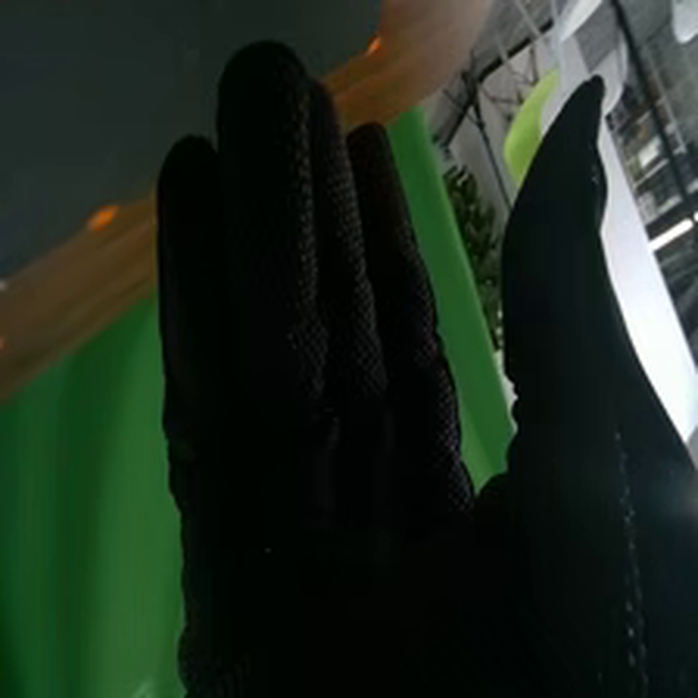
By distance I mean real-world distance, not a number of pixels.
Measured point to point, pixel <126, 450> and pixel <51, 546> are 242 millimetres apart.
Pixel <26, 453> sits 1031 millimetres from the camera.
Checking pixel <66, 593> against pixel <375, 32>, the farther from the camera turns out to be pixel <66, 593>.
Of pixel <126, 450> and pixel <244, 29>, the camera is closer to pixel <244, 29>.
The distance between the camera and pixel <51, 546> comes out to 1041 millimetres.
